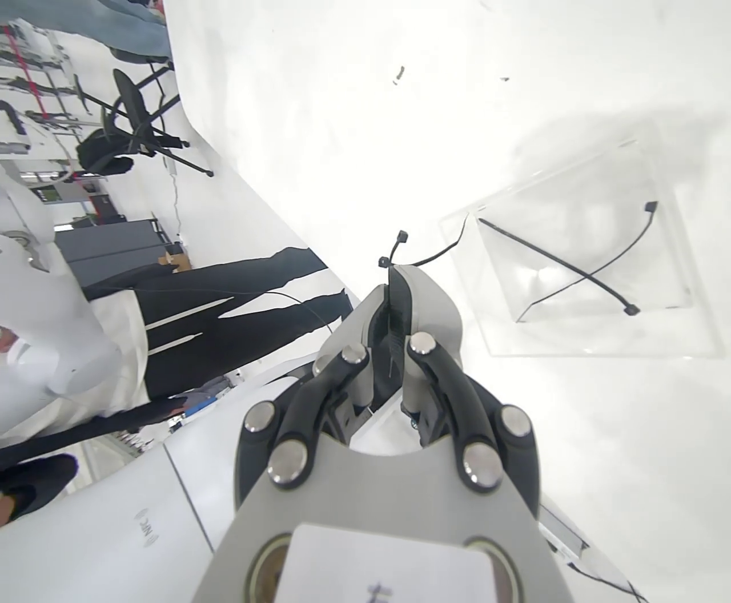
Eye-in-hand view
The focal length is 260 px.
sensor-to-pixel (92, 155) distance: 1705 mm
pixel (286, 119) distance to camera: 282 mm
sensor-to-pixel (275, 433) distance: 68 mm
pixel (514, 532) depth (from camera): 48 mm
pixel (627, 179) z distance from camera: 123 mm
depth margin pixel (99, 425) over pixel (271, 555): 563 mm
